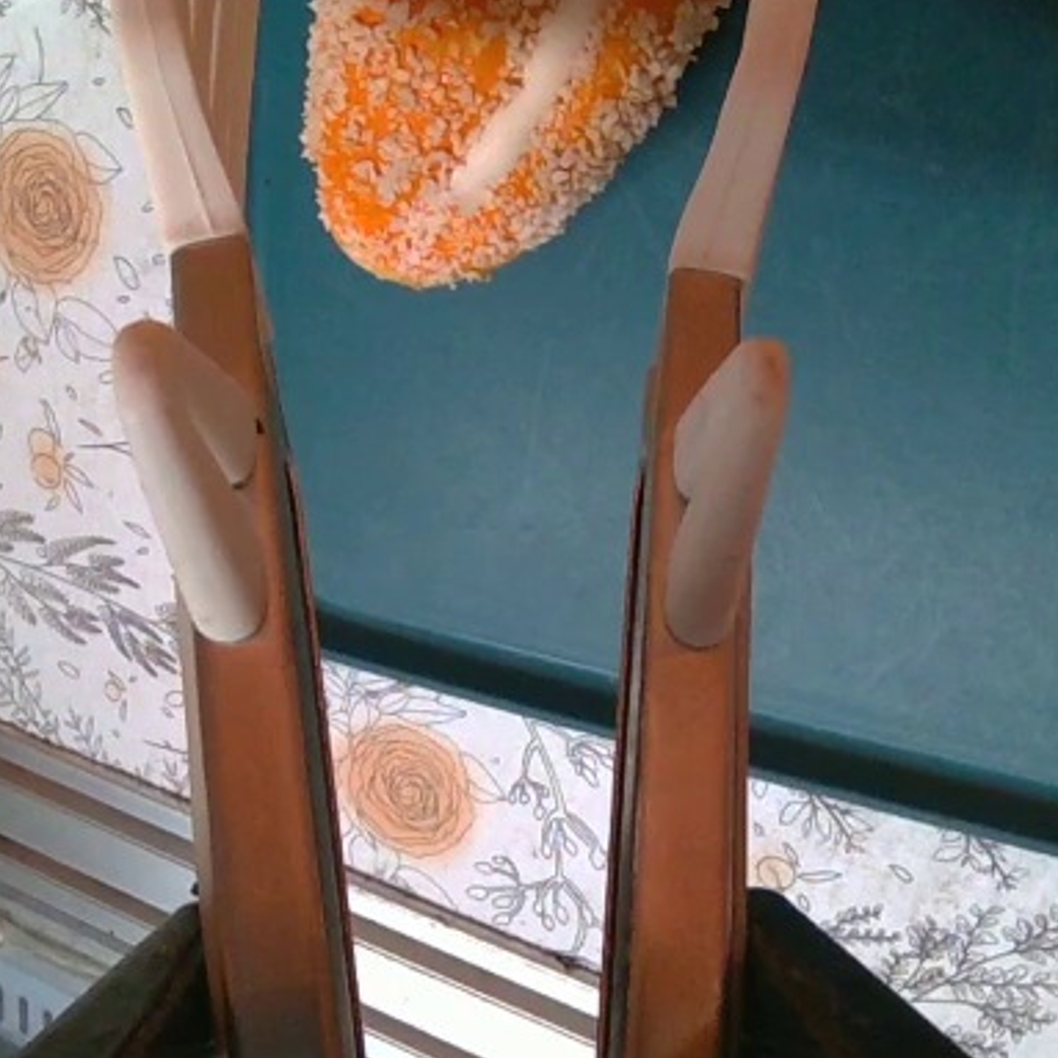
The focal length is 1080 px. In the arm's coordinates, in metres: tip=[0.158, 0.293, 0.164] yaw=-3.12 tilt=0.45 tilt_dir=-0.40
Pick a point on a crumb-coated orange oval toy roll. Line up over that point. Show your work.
Crumb-coated orange oval toy roll: at (509, 67)
Spot straight below the gripper: (479, 947)
Gap right in the picture ≈ -0.034 m (as if seen from straight overhead; perspective puts the point's pixel right of the landing spot)
Gap up in the picture ≈ 0.088 m
Picture right, in the arm's axes = (cos(yaw), sin(yaw)) = (cos(-3.12), sin(-3.12)) = (-1.000, -0.022)
Picture up, in the arm's axes = (-sin(yaw), cos(yaw)) = (0.022, -1.000)
Move = gap right × picture right + gap up × picture up = -0.034 × (-1.000, -0.022) + 0.088 × (0.022, -1.000) = (0.036, -0.087) m
Target = tip + move = (0.158, 0.293) + (0.036, -0.087) = (0.194, 0.206) m
Distance to move = √(0.036² + (-0.087)²) = 0.094 m
Lined up before moving (within 0.02 m)? 0.094 ≥ 0.02, so no
